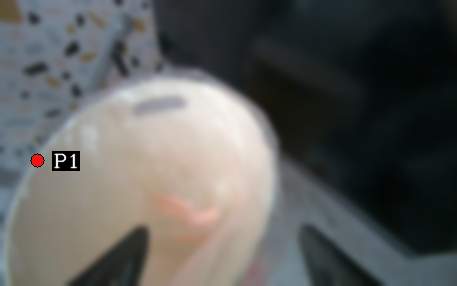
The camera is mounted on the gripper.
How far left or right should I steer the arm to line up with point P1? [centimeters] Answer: Left by 20.5 centimetres
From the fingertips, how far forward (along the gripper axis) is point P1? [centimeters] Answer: 8.1 centimetres
